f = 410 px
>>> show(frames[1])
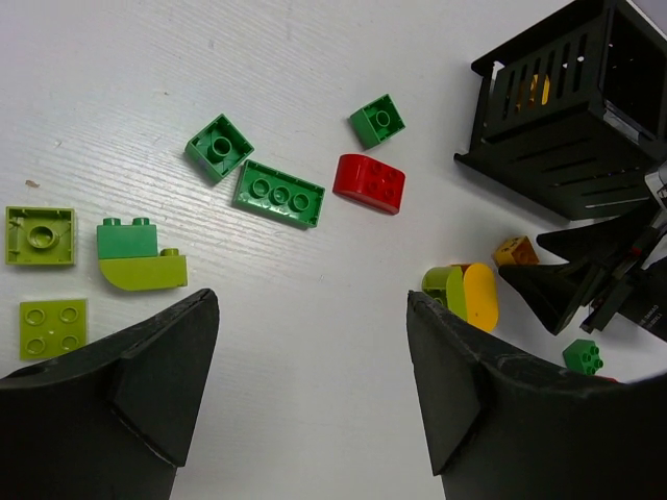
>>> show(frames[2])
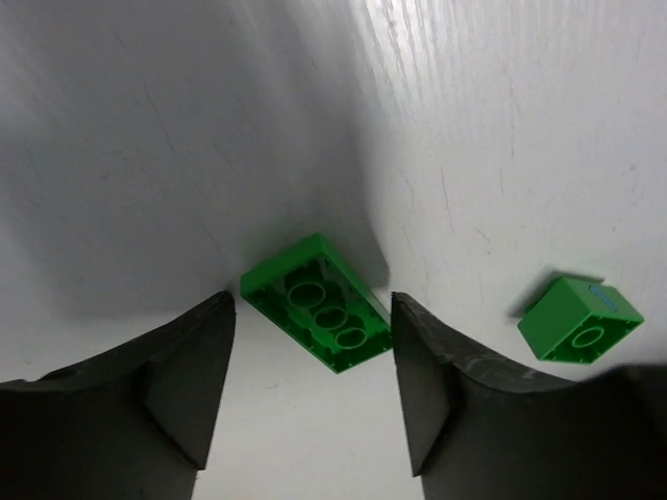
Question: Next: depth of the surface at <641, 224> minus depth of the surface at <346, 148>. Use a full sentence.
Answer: With the surface at <346, 148> set to zero depth, the surface at <641, 224> sits at 1.6in.

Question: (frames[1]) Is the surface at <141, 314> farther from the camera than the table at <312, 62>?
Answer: No

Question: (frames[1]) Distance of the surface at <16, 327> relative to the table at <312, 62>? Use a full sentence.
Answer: The distance from the table at <312, 62> to the surface at <16, 327> is 10.9in.

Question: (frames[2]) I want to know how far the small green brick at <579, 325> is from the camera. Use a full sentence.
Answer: The small green brick at <579, 325> is at a depth of 6.2in.

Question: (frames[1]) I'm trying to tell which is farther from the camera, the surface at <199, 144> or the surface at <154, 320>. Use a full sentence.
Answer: Of the surface at <199, 144> and the surface at <154, 320>, the camera is farther from the surface at <199, 144>.

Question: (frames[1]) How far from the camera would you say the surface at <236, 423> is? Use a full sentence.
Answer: Along the camera's viewing axis, the surface at <236, 423> is 11.3in out.

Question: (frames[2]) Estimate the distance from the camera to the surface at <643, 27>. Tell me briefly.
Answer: Measured from the camera, the surface at <643, 27> is 4.2in away.

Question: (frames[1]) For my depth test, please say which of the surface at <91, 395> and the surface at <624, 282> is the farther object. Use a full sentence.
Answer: Between the surface at <624, 282> and the surface at <91, 395>, the one that lies farther from the camera is the surface at <624, 282>.

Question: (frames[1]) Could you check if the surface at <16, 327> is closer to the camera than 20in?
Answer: Yes

